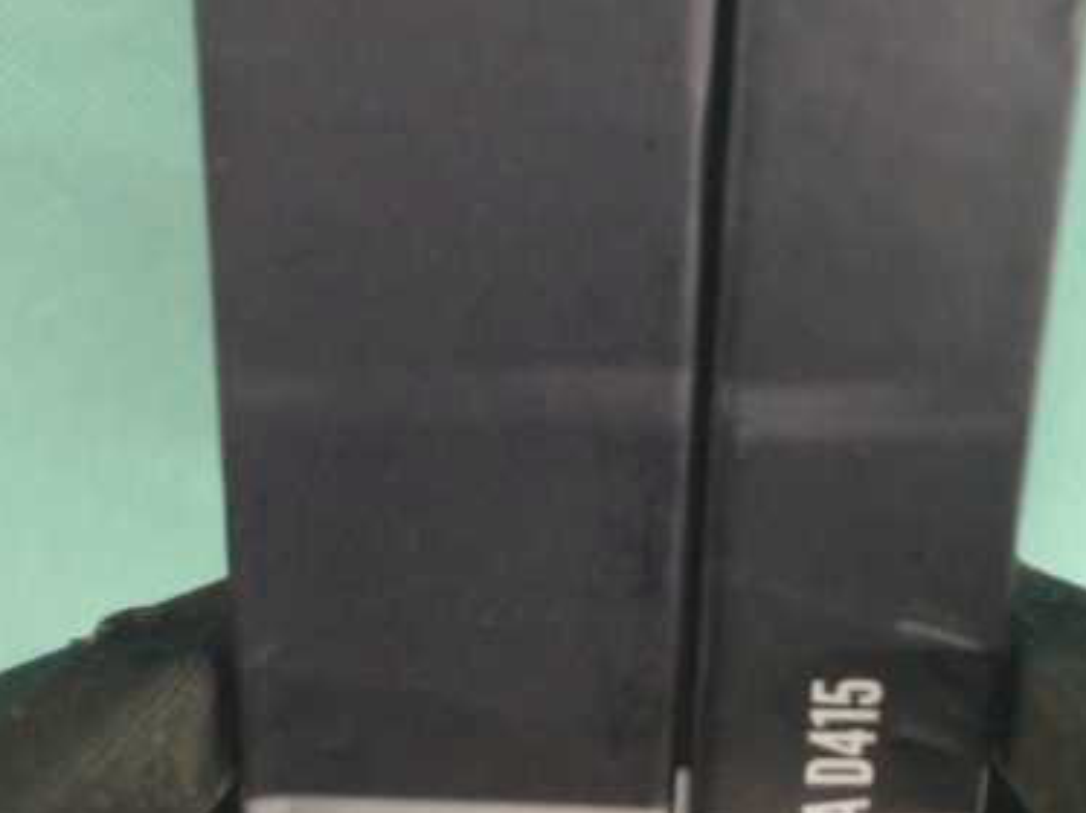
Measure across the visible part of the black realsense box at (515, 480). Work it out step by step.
True span ≈ 2.9 cm
Edge pixels: (227, 480), (686, 480)
Apparent span = 686 - 227 = 459 px
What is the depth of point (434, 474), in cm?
11.7
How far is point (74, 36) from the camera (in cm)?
24.1
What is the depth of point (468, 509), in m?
0.118
